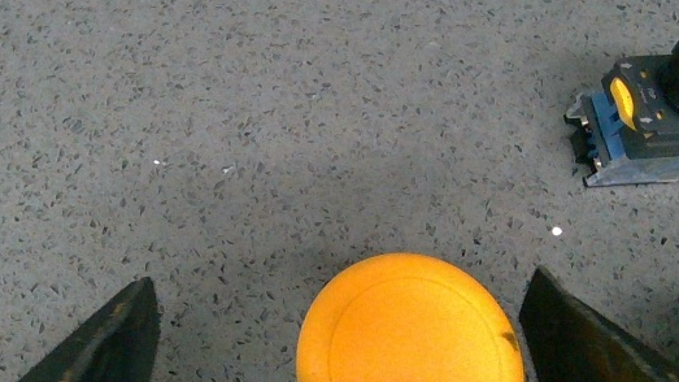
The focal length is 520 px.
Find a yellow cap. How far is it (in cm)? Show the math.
Location: (410, 378)
Endpoints: (297, 369), (522, 369)
Size in the image = 522 - 297 = 225 px
Real size ≈ 3.7 cm
Distance from the camera = focal length · real size / size in the image = 520 · 3.7 / 225 = 8.6 cm
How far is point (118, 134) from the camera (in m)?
0.186
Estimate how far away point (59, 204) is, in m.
0.175
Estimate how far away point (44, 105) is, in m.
0.191
